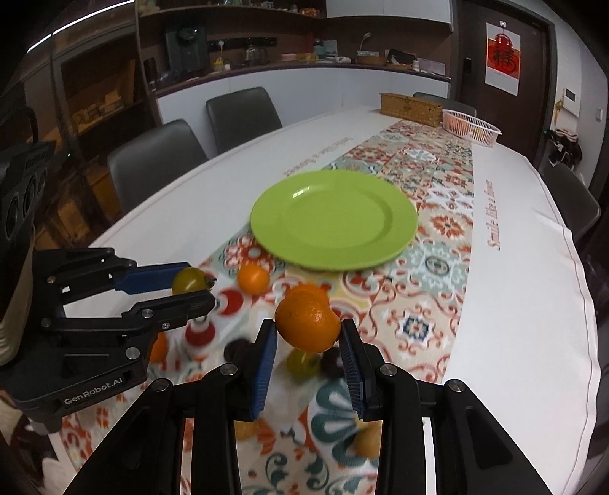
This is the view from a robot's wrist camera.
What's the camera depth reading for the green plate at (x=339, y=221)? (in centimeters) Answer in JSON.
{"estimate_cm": 30.4}
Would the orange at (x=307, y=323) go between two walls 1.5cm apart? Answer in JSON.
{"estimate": false}
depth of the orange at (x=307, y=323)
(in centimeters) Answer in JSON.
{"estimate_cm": 10.7}
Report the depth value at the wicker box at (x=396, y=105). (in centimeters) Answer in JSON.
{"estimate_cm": 75.6}
